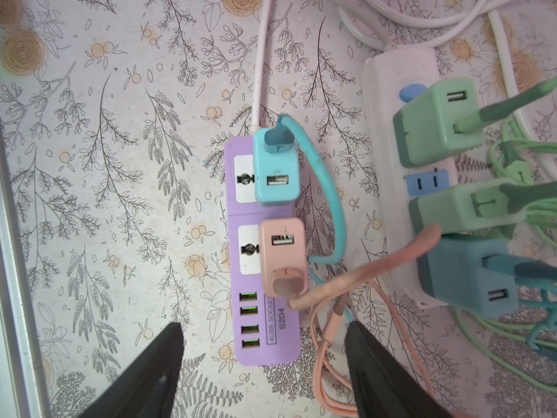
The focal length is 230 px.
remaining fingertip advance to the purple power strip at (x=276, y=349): 4.7 centimeters
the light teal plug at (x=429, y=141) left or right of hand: right
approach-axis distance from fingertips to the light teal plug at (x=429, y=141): 8.8 centimeters
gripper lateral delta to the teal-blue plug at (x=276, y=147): right by 0.5 centimeters
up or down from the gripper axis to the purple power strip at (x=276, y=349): down
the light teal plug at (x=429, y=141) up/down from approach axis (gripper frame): up by 5.5 centimeters
